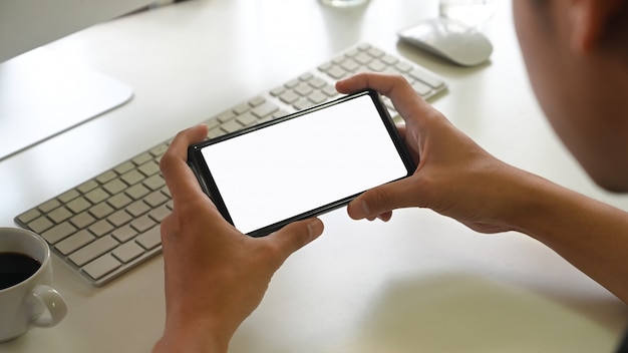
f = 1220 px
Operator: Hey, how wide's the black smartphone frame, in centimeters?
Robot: ~7.8 cm
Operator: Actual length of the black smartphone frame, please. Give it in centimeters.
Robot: ~15.9 cm
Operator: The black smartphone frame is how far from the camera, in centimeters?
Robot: ~92.8 cm
